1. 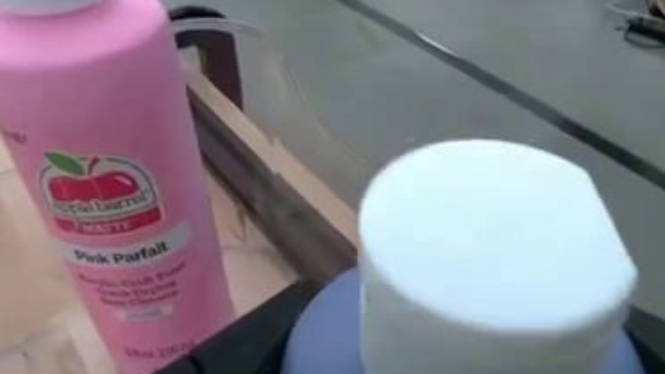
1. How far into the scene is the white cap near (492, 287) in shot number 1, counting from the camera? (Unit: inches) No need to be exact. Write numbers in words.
two inches
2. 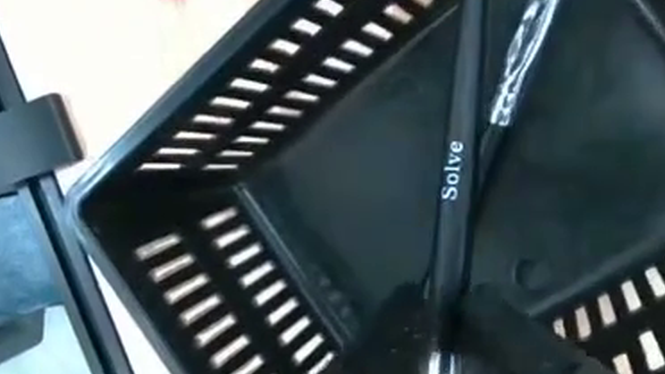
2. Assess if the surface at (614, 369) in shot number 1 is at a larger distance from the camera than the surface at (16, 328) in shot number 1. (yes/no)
no
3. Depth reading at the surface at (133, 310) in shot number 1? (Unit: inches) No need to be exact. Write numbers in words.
eight inches
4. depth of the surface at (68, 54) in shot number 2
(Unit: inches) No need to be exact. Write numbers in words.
eight inches
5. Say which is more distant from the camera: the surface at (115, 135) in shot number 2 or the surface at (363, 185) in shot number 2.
the surface at (115, 135) in shot number 2
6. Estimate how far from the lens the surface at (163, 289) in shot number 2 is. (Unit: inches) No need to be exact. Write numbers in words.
six inches
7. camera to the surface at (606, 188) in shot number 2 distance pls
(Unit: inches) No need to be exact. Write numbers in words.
six inches
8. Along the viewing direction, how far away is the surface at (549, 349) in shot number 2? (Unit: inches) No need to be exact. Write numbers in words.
three inches
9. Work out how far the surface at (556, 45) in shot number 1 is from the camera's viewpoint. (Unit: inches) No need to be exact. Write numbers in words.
eighty-six inches
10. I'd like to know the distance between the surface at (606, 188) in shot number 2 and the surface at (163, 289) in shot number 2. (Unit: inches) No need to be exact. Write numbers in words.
five inches
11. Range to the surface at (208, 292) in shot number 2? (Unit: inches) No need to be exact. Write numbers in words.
six inches
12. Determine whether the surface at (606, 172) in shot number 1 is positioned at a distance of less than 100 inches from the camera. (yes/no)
yes
